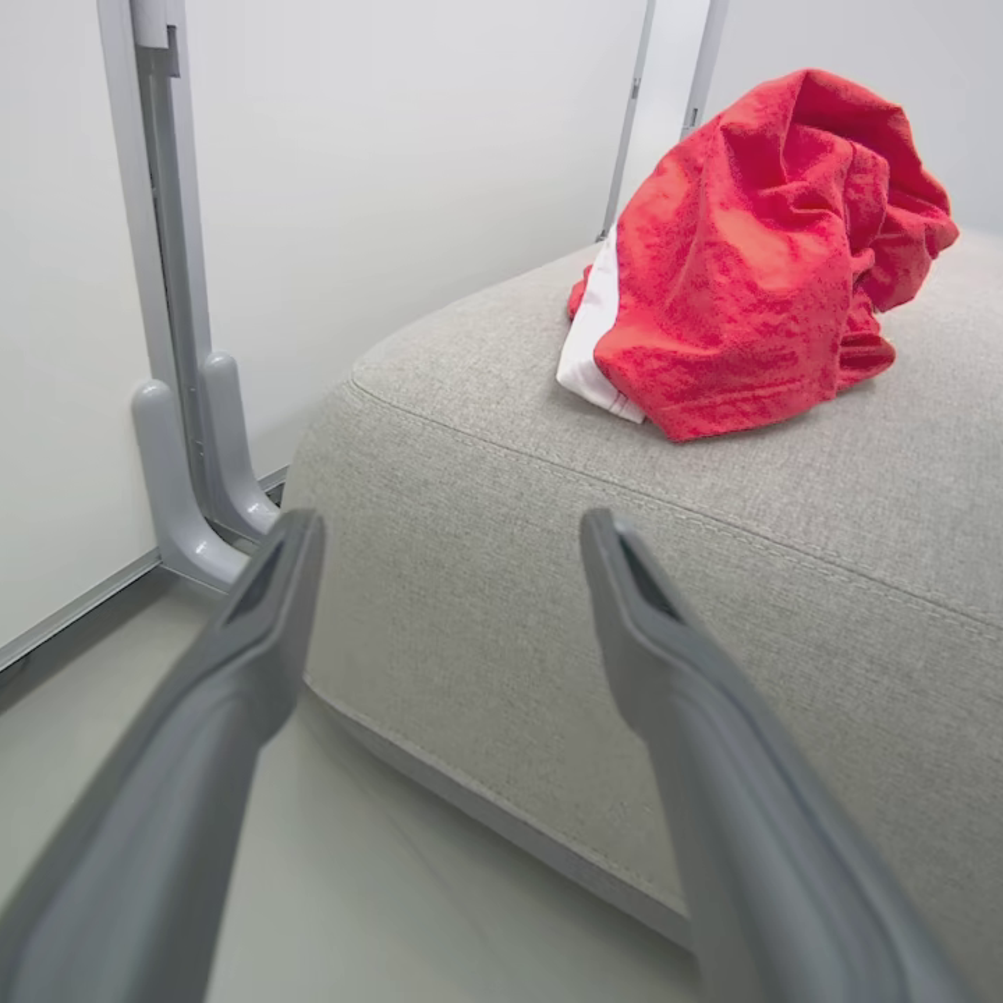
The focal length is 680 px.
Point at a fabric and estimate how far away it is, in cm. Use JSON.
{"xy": [782, 234], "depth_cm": 31.1}
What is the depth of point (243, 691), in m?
0.08
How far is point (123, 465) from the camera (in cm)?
57.6
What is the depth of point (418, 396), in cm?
37.5
